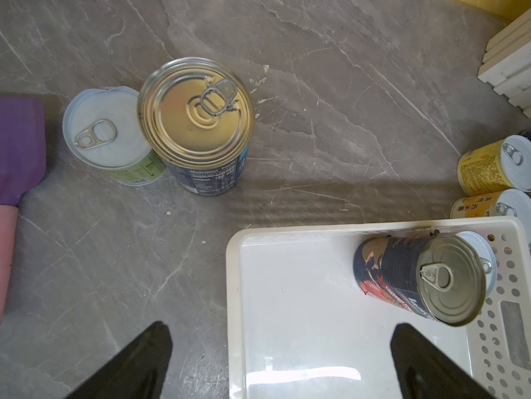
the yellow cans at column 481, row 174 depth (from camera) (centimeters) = 33.6
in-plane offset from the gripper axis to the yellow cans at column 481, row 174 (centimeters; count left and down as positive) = [-29.4, 2.9]
